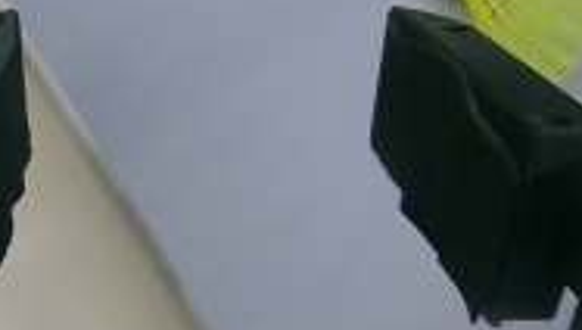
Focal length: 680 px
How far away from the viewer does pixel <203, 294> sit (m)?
0.268
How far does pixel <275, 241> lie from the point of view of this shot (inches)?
11.1
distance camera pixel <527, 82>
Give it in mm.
91
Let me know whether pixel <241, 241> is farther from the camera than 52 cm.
no
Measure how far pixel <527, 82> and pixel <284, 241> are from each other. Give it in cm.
19.8
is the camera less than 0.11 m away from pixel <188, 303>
no
